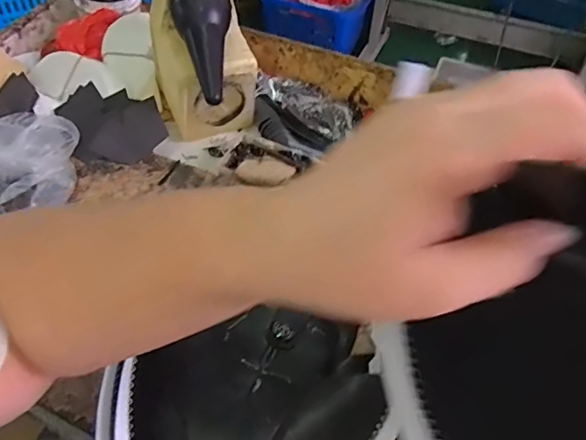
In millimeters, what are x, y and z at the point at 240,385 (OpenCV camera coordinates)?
(-42, 132, 406)

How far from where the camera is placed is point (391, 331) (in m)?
0.28

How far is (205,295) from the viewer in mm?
212

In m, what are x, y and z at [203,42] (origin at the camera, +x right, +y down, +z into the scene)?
(-0.102, -0.201, 0.564)

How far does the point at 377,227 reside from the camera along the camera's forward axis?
0.509ft

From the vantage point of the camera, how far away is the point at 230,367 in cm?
41.3

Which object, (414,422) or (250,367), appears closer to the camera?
(414,422)

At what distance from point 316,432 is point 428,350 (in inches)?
6.98

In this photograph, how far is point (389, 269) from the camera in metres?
0.16

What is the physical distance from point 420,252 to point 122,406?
0.31 metres

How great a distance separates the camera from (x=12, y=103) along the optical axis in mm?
629

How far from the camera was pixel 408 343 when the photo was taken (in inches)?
10.77

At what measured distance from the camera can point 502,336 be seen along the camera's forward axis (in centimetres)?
25.1

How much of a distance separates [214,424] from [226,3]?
457 millimetres

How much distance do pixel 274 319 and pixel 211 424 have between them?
0.10m

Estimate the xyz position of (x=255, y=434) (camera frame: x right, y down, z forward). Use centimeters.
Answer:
(-3.0, 16.5, 39.2)

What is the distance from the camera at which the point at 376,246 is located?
15.7 centimetres

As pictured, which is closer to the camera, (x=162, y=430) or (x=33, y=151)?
(x=162, y=430)

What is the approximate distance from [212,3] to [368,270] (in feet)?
1.62

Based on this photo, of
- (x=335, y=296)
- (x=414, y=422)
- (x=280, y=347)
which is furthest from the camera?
(x=280, y=347)

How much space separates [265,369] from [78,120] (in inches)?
15.66

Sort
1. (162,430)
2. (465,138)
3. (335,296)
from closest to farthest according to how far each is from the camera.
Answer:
(465,138)
(335,296)
(162,430)

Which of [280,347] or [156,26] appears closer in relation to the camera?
[280,347]
